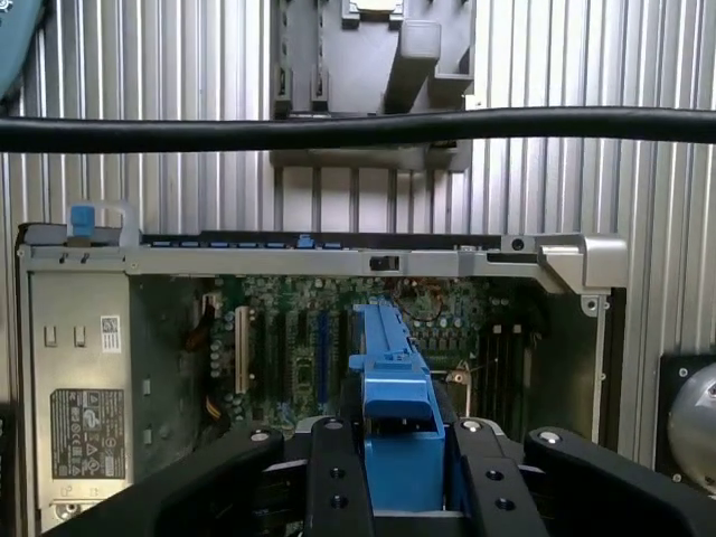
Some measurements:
Is the green motherboard seen at 281,337 more than 90 cm from where the picture was taken? Answer: no
Looking at this photo, is the grey holder seen at 369,67 or the disk seen at 394,382 farther from where the picture was taken? Use a full sentence. Answer: In this photo, of the grey holder seen at 369,67 and the disk seen at 394,382, the more distant one is the grey holder.
How far off is the open computer case seen at 582,263 from whoever took this picture? Use a full sentence. Answer: The depth of the open computer case seen at 582,263 is 30.2 cm.
I want to know how far the grey power supply seen at 78,370 is from the camera. Use a full sentence. Answer: Seen from the camera, the grey power supply seen at 78,370 lies at a depth of 29.9 cm.
Could you figure out which of the surface at 342,507 and the surface at 612,231 is farther away? Use a full sentence. Answer: Of the surface at 342,507 and the surface at 612,231, the one with the larger depth is the surface at 612,231.
Estimate the distance that separates the grey holder seen at 369,67 and the green motherboard seen at 281,337. Use a full sentence. Answer: A string stretched from the grey holder seen at 369,67 to the green motherboard seen at 281,337 would measure 28.7 cm.
I want to know how far the open computer case seen at 582,263 is from the grey power supply seen at 78,370. Use a full sentence. Answer: The vector from the open computer case seen at 582,263 to the grey power supply seen at 78,370 has a length of 35.4 cm.
